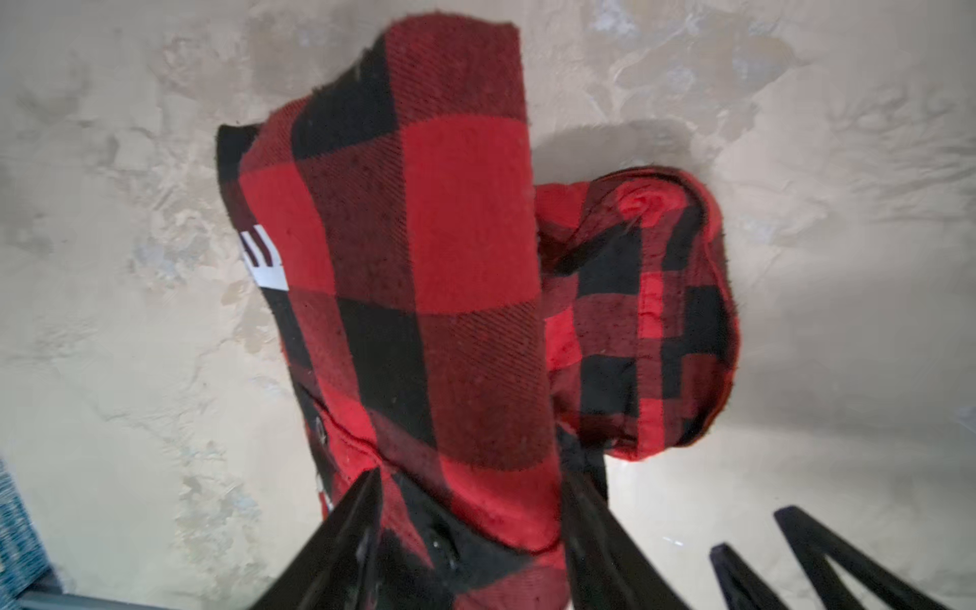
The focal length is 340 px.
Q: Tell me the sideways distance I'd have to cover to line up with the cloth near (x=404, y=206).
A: 0.012 meters left
